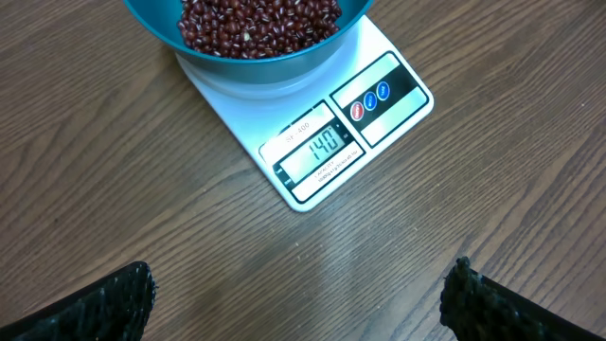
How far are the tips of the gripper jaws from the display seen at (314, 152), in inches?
about 6.2 in
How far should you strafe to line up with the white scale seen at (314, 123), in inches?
right 0.3 in
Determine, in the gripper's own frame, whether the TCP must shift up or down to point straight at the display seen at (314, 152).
down
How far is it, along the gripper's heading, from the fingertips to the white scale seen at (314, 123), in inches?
about 6.6 in
